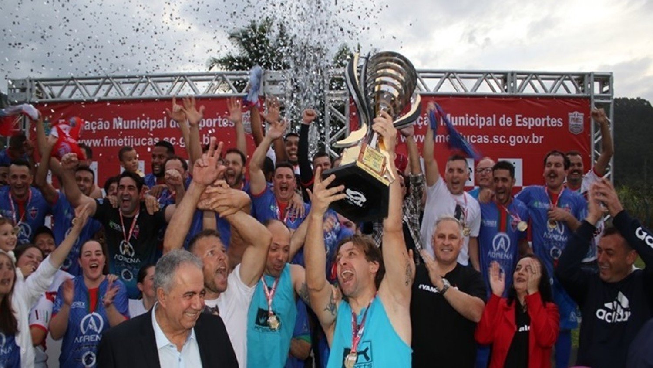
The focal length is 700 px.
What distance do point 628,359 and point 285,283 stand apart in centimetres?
237

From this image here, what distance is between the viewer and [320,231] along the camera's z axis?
3.62 metres

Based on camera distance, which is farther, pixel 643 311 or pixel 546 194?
pixel 546 194

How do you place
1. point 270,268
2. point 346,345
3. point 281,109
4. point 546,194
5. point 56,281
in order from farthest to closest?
point 281,109 > point 546,194 > point 56,281 > point 270,268 > point 346,345

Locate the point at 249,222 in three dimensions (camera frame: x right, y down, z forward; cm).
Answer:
(-46, 23, 420)

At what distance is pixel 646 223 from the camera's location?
22531 millimetres

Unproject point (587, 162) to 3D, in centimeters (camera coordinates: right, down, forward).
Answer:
(432, -35, 1163)

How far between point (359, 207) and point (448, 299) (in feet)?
3.87

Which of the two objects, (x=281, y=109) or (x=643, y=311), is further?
(x=281, y=109)

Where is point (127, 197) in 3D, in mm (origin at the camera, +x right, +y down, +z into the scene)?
(-1827, 126, 6438)

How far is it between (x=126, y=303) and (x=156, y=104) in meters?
6.43

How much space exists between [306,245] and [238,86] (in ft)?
30.9

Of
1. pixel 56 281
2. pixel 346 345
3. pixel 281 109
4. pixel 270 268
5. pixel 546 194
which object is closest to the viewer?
pixel 346 345

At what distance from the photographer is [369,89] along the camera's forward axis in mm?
4043

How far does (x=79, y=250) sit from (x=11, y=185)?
0.94 metres

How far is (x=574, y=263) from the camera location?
5.05 meters

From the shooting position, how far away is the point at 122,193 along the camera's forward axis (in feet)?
21.1

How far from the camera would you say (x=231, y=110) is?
732 centimetres

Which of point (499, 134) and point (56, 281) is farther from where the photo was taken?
point (499, 134)

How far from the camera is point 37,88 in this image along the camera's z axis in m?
11.8

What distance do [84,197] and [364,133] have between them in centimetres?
393

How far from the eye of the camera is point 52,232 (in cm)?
692

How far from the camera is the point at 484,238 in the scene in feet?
22.8
